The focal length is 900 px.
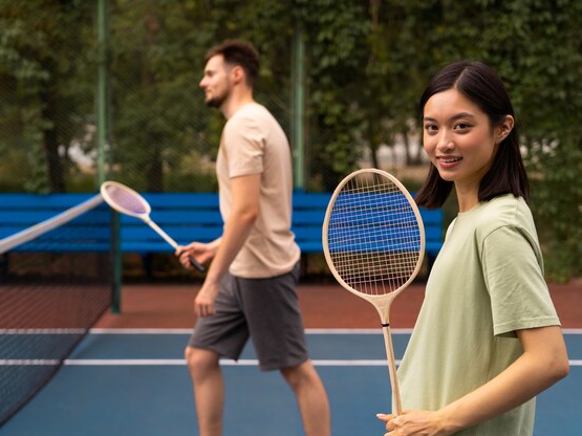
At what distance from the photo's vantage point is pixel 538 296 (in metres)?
1.52

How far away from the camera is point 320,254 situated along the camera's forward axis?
8444mm

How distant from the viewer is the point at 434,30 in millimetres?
8407

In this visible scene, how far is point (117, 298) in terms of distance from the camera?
714cm

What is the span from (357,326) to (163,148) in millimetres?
2846

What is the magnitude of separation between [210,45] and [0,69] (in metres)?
1.99

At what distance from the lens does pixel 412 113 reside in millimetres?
8470

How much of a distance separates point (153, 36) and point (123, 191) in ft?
12.4

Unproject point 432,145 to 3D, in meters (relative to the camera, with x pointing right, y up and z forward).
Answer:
(0.26, 0.14, 1.67)

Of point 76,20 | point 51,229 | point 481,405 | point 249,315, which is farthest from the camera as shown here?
point 76,20

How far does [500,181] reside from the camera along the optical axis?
1638 mm

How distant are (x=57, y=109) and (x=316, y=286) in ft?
9.74

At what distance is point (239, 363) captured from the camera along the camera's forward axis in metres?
5.63

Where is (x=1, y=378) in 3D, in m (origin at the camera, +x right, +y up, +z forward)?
(-1.52, -0.84, 4.70)

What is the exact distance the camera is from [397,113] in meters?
8.50

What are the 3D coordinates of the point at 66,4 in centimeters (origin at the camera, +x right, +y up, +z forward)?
(-208, 198, 831)

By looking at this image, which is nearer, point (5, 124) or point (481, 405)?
point (481, 405)

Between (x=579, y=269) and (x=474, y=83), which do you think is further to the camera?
(x=579, y=269)

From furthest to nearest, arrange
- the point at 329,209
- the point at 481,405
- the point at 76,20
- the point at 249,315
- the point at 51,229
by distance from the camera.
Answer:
1. the point at 76,20
2. the point at 51,229
3. the point at 249,315
4. the point at 329,209
5. the point at 481,405

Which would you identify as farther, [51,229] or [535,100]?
[535,100]

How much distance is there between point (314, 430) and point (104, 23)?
228 inches

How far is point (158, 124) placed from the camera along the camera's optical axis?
27.6 feet

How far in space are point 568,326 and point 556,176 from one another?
2.15m
